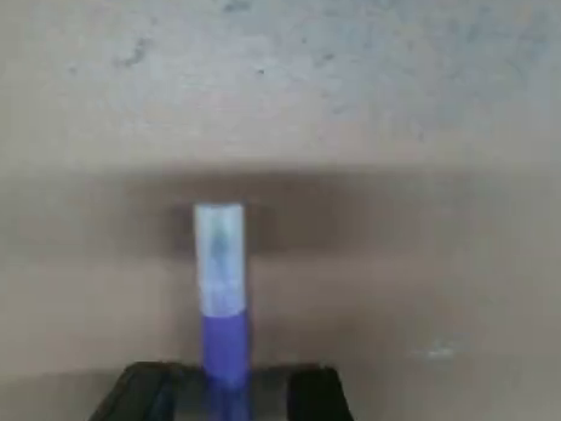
Depth estimate for the purple marker near (x=227, y=364), please. No need to be exact. Answer in a sentence.
Relative to the camera, the purple marker near (x=227, y=364) sits at a depth of 15 cm.
distance from camera to the point at (x=412, y=356)? No need to be exact. Answer in a sentence.
The point at (x=412, y=356) lies at roughly 16 cm from the camera.
From this vantage point, how far off is the point at (x=488, y=46)? No need to be exact. Answer in a sentence.
The camera is separated from the point at (x=488, y=46) by 15 cm.
The point at (x=101, y=221): more than 20 cm from the lens or not?
No.
How far off is the purple marker near (x=227, y=364) from the point at (x=488, y=46)? No need to be exact. Answer in a sentence.
The point at (x=488, y=46) and the purple marker near (x=227, y=364) sit about 13 cm from each other.
